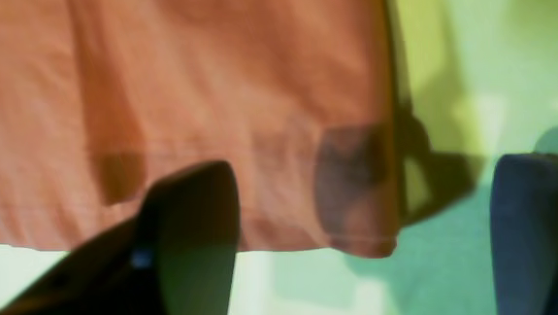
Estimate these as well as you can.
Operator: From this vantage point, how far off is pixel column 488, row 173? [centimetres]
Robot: 14.1cm from the camera.
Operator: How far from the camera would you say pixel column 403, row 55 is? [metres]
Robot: Its depth is about 0.144m.
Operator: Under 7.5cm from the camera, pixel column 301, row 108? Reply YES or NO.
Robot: NO
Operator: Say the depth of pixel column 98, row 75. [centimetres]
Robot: Estimated at 20.3cm.
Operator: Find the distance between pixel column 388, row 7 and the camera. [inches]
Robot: Around 5.6in.
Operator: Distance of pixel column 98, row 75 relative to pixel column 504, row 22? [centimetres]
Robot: It comes to 14.0cm.
